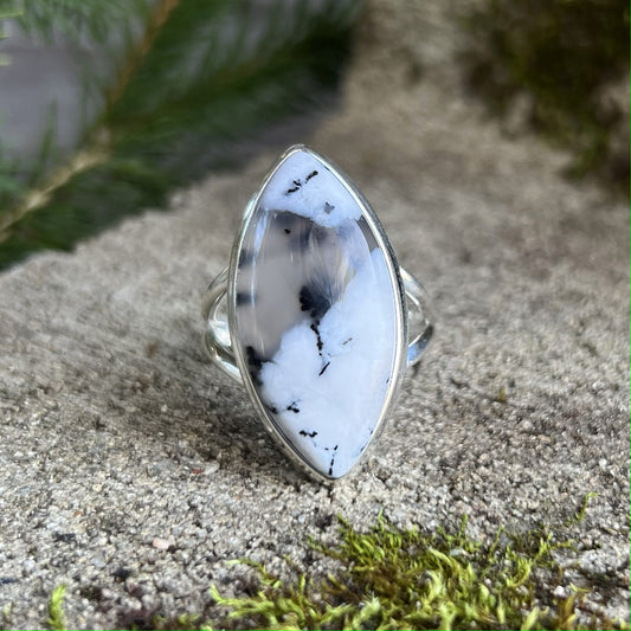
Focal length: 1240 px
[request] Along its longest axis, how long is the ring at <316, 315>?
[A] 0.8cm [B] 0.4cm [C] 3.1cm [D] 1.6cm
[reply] [C] 3.1cm
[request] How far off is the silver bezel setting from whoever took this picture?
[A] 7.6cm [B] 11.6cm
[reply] [B] 11.6cm
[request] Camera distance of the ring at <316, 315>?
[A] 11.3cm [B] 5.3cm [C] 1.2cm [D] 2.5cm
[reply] [A] 11.3cm
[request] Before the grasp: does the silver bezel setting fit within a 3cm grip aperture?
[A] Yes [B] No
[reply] [A] Yes
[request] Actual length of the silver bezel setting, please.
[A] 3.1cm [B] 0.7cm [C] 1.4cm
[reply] [A] 3.1cm
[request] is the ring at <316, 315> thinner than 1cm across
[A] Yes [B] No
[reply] [B] No
